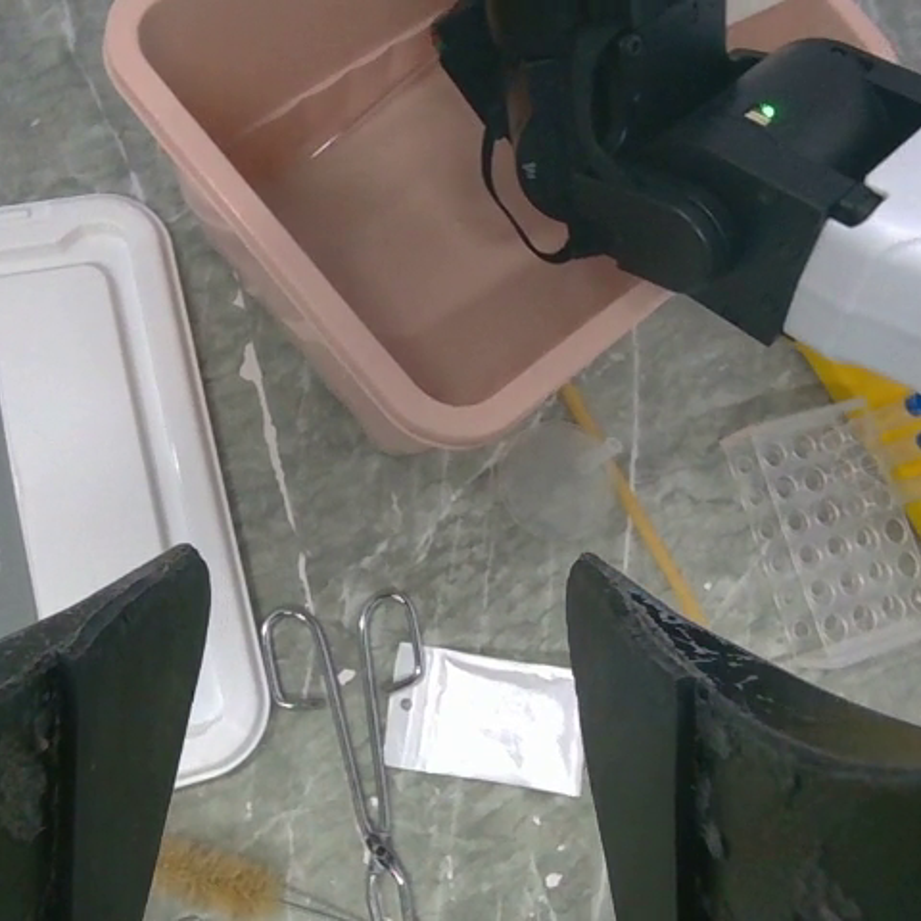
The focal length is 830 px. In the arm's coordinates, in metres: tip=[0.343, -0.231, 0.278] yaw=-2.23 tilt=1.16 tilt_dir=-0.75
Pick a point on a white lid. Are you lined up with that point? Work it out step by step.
White lid: at (89, 482)
Where the gripper would land, going straight down: (294, 641)
Gap right in the image ≈ -0.100 m
Gap up in the image ≈ 0.069 m
Image right, in the arm's axes = (cos(yaw), sin(yaw)) = (cos(-2.23), sin(-2.23)) = (-0.612, -0.790)
Image up, in the arm's axes = (-sin(yaw), cos(yaw)) = (0.790, -0.612)
Move = gap right * image right + gap up * image up = -0.100 * (-0.612, -0.790) + 0.069 * (0.790, -0.612) = (0.116, 0.037) m
New position = tip + move = (0.343, -0.231) + (0.116, 0.037) = (0.459, -0.194) m
Length of the move = sqrt(0.116^2 + 0.037^2) = 0.122 m
Lined up (within 0.02 m)? 0.122 >= 0.02, so no
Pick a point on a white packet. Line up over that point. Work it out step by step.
White packet: at (497, 716)
Where the gripper would land, going straight down: (294, 641)
Gap right in the image ≈ 0.100 m
Gap up in the image ≈ -0.034 m
Image right, in the arm's axes = (cos(yaw), sin(yaw)) = (cos(-2.23), sin(-2.23)) = (-0.612, -0.790)
Image up, in the arm's axes = (-sin(yaw), cos(yaw)) = (0.790, -0.612)
Move = gap right * image right + gap up * image up = 0.100 * (-0.612, -0.790) + (-0.034) * (0.790, -0.612) = (-0.088, -0.058) m
New position = tip + move = (0.343, -0.231) + (-0.088, -0.058) = (0.255, -0.289) m
Length of the move = sqrt((-0.088)^2 + (-0.058)^2) = 0.105 m
Already lined up (within 0.02 m)? 0.105 >= 0.02, so no
